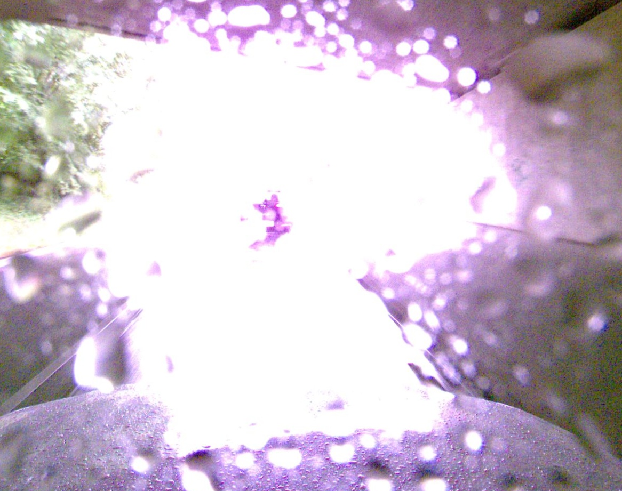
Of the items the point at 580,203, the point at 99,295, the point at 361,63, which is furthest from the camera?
the point at 361,63

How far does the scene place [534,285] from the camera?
694 centimetres

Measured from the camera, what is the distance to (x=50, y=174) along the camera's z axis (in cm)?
1874

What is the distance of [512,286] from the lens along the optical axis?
275 inches

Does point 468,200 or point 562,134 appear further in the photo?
point 468,200

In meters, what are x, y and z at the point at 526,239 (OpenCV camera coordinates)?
(4.37, -0.19, 11.38)

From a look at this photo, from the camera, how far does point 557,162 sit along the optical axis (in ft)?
38.2

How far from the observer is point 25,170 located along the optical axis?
59.5 ft

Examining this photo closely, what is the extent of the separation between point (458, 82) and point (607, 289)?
36.3 feet

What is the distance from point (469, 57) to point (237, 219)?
7.41 meters

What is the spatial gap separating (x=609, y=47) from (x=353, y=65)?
626 cm

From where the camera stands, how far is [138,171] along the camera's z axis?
20.5 meters

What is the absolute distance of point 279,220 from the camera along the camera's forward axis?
44.3 feet

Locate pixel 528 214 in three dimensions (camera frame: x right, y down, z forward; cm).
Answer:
(509, -83, 1303)

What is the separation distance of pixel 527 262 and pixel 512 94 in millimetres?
6149

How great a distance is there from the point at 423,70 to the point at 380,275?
29.6ft

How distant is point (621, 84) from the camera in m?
9.50

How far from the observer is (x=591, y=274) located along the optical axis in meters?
7.57

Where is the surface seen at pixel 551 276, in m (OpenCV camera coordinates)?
(3.18, 0.36, 7.54)

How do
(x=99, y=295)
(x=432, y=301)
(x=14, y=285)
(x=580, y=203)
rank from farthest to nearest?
(x=580, y=203) → (x=14, y=285) → (x=99, y=295) → (x=432, y=301)

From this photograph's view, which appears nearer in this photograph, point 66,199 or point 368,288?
point 368,288

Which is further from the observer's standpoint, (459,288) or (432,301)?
(459,288)

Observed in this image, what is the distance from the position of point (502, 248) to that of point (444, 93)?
29.8 ft
